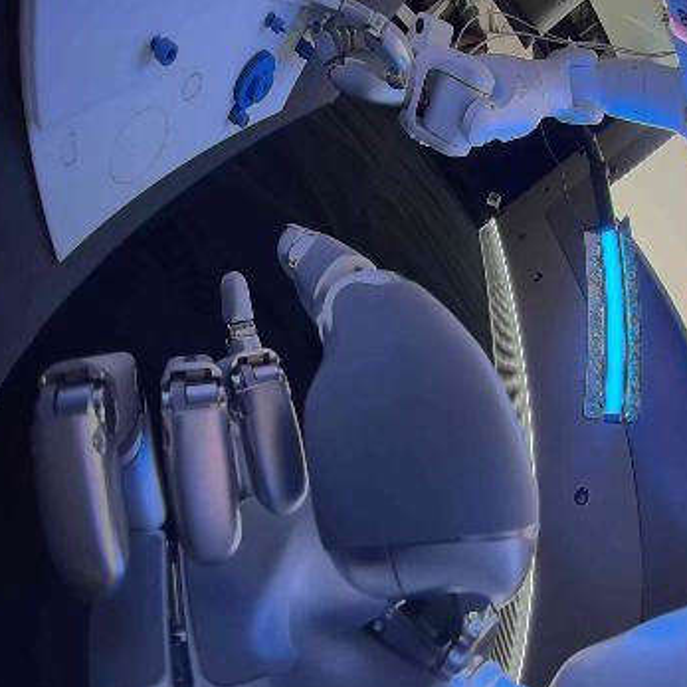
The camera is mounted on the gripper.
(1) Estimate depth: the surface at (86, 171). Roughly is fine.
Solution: About 117 mm
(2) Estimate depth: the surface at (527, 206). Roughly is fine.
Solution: About 2195 mm
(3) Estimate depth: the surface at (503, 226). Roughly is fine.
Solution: About 2357 mm
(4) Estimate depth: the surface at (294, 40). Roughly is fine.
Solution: About 250 mm
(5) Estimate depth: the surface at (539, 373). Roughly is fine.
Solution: About 1418 mm
